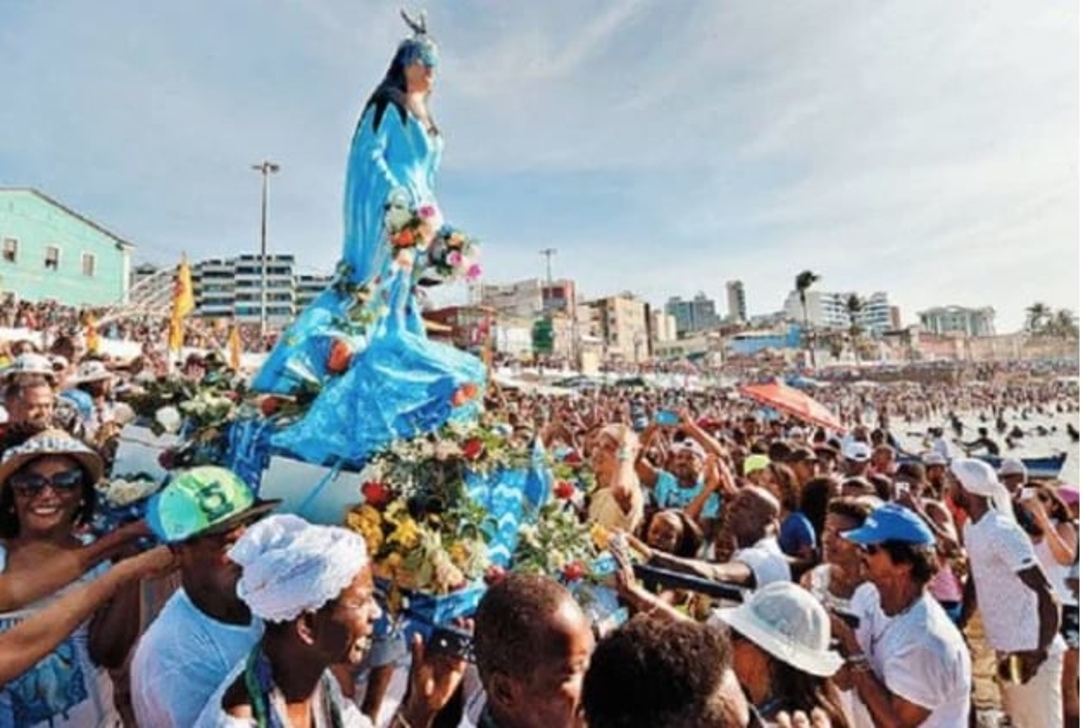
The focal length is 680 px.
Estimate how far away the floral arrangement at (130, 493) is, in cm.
293.1
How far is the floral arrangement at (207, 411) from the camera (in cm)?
378.3
